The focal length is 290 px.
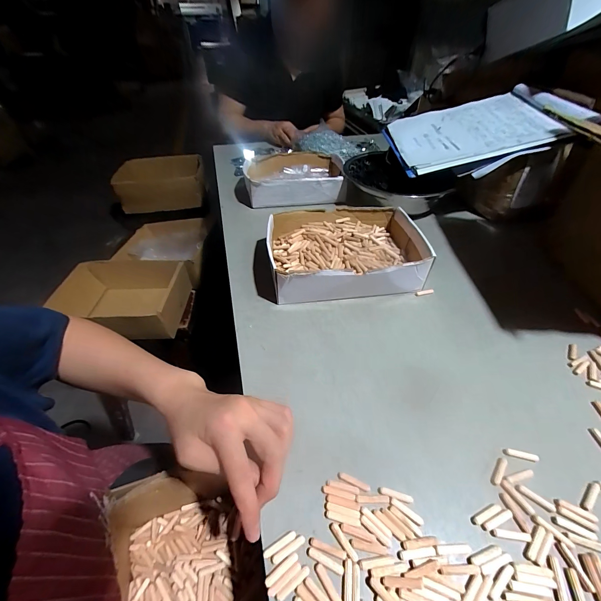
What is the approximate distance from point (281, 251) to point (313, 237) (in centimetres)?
6.3

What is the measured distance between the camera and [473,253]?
22.40 inches

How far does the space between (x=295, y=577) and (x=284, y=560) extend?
13 mm

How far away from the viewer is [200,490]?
1.154 feet

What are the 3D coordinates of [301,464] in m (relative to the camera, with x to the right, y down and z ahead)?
(0.001, 0.164, 0.290)

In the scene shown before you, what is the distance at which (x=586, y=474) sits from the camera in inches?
11.14

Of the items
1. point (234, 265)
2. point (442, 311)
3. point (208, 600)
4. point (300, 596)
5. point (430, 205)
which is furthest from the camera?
point (430, 205)

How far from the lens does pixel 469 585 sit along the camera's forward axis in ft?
0.741

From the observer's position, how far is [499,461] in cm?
29.0

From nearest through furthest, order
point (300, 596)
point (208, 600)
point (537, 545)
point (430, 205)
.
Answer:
point (300, 596), point (537, 545), point (208, 600), point (430, 205)

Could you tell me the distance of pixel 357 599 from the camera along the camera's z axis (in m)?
0.220

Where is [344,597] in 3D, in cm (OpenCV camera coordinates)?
(3.4, 22.7, 22.1)

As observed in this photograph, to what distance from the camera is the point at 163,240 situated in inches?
43.61

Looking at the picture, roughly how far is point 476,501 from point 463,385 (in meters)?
0.122

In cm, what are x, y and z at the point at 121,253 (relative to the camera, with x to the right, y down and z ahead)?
(-66.9, -17.5, 108.2)

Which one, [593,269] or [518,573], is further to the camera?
[593,269]

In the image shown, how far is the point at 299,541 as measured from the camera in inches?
9.63

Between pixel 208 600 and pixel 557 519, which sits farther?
pixel 208 600

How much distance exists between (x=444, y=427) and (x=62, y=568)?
0.345 m

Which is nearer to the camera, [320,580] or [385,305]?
[320,580]

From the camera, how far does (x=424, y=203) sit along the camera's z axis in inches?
24.36

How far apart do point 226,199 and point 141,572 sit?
0.697 metres

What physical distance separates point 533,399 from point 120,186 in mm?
1413
